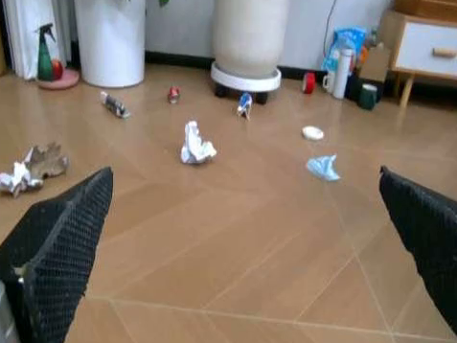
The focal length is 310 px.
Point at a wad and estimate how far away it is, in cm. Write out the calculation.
Pixel: (195, 144)
Edges: (180, 155), (202, 138)
Size in pixels = sqrt((202 - 180)^2 + (155 - 138)^2) = 28 px
Real size: about 10.8 cm
Distance from the camera = focal length * real size / size in pixels = 310 * 10.8 / 28 = 119.6 cm
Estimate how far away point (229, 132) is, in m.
1.360
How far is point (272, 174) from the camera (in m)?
1.123
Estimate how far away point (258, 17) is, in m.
1.493
